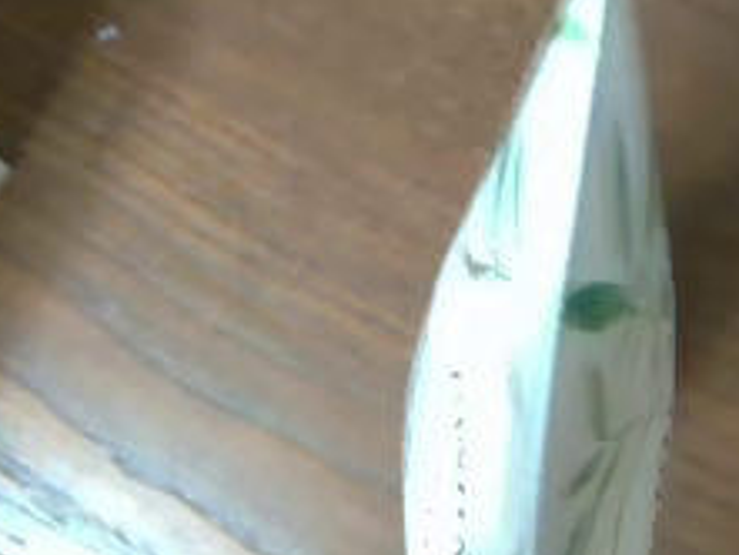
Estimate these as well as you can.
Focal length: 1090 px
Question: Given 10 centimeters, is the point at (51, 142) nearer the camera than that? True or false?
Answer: False

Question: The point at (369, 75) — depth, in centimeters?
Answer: 28.0 centimeters

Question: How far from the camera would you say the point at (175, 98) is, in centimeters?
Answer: 28.9 centimeters

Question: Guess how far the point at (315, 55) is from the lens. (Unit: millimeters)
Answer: 282 millimeters

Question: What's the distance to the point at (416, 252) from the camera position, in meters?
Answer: 0.275 meters

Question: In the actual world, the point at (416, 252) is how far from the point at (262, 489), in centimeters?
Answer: 7.2 centimeters

